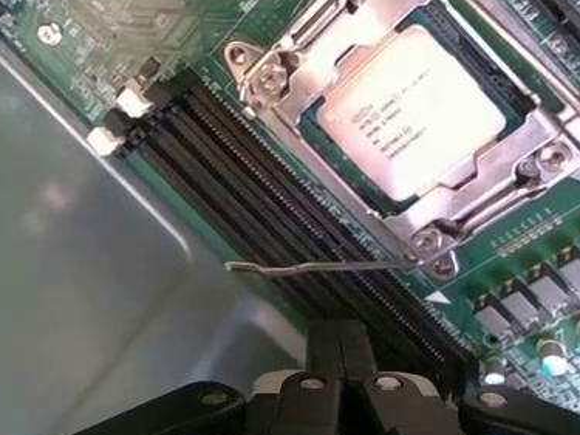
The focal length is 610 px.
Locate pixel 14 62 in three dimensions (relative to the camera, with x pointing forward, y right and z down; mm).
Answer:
(209, -97, -54)

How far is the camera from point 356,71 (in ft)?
0.55

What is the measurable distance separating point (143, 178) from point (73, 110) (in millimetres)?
35

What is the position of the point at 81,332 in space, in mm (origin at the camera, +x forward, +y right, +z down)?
(176, -60, 32)

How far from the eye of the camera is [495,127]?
165mm

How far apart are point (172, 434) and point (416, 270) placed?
0.408ft

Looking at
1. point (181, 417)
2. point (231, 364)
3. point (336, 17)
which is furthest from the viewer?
point (231, 364)

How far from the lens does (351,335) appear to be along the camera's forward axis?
143mm

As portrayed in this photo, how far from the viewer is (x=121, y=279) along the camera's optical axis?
195 mm

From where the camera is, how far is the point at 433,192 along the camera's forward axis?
179 mm

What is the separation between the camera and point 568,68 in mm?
156

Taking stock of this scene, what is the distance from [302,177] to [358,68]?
4.5cm

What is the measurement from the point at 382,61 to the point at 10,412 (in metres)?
0.13

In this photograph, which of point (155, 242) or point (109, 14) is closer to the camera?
point (109, 14)

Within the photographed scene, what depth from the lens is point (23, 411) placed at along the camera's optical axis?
153mm

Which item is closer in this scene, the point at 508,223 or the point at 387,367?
the point at 508,223

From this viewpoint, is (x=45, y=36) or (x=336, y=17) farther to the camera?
(x=45, y=36)

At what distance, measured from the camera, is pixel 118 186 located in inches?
8.41

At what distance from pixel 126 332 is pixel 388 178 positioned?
9.1 cm

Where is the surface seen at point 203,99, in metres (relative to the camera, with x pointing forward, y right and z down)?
(0.192, -0.028, -0.038)

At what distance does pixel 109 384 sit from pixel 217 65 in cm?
10.0

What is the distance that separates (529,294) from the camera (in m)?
0.19

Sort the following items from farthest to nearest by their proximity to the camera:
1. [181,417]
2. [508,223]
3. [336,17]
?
[508,223] > [336,17] > [181,417]
